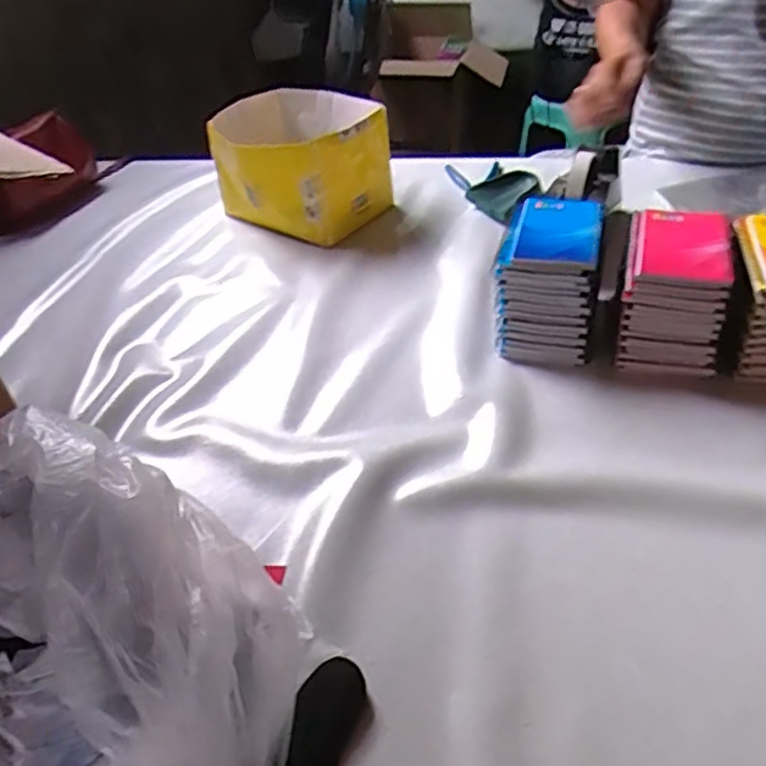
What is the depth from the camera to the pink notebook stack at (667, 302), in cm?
69.5
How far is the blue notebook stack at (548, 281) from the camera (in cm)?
72.9
